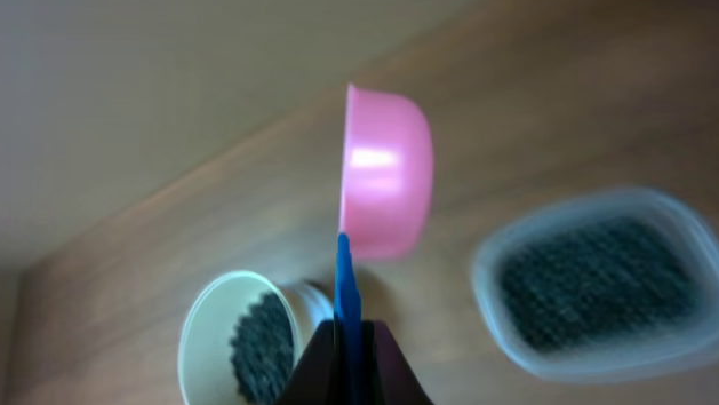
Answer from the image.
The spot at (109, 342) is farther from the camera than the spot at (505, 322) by 32.8 cm.
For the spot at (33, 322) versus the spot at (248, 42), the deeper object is the spot at (33, 322).
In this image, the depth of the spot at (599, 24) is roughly 38.5 cm.
